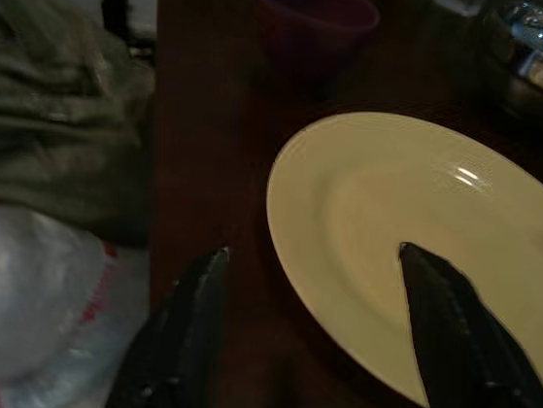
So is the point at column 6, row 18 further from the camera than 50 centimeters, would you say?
yes
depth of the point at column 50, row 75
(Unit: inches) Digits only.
26.2
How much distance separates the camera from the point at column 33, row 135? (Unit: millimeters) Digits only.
608
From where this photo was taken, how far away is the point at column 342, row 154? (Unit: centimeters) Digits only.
24.8
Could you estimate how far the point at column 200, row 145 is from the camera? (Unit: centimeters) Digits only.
24.8
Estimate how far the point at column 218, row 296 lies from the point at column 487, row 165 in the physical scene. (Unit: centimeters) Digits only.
24.2
